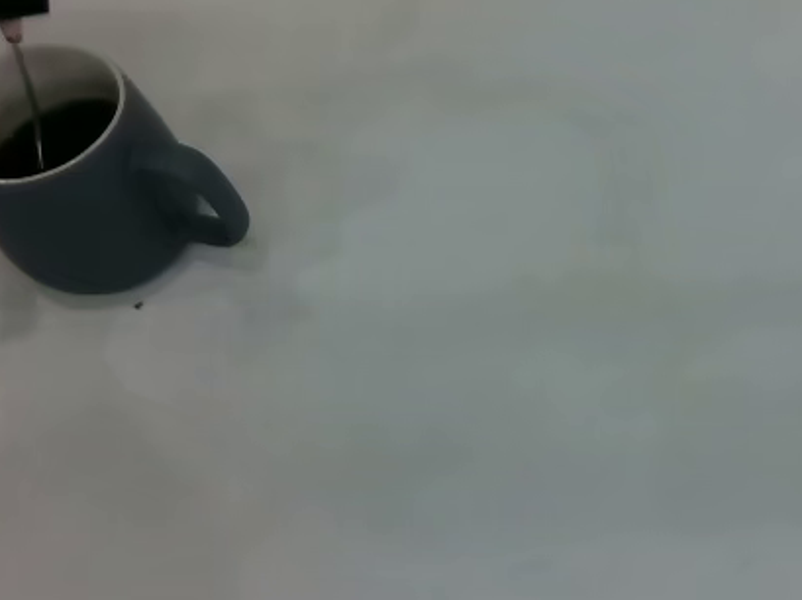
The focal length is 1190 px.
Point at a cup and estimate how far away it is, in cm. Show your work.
Location: (71, 218)
Edges: (8, 257), (155, 110)
Size in pixels = sqrt((155 - 8)^2 + (257 - 110)^2) = 208 px
True size ≈ 9.3 cm
Distance from the camera = focal length * true size / size in pixels = 1190 * 9.3 / 208 = 53.2 cm
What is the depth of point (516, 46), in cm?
62.6
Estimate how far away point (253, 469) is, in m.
0.52
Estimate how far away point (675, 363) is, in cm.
53.1
